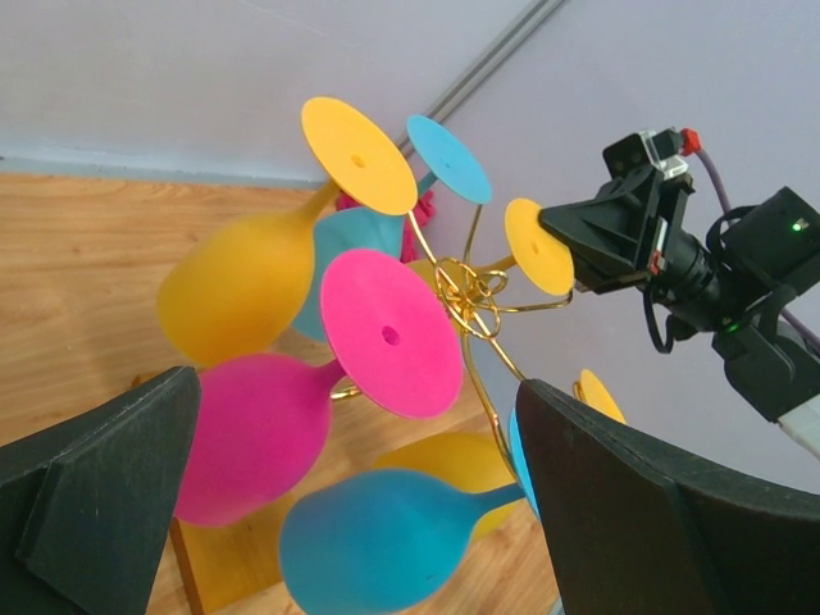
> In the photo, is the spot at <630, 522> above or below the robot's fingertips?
Below
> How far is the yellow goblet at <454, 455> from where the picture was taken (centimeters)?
40.0 centimetres
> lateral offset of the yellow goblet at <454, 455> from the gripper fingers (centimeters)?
Right: 6.9 centimetres
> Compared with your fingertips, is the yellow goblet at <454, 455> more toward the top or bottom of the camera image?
Bottom
